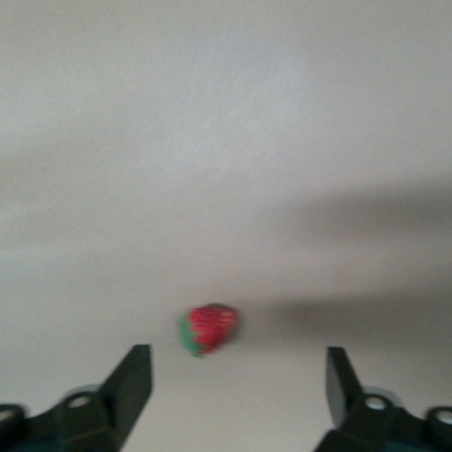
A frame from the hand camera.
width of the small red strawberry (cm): 3.7
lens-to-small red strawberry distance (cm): 23.6
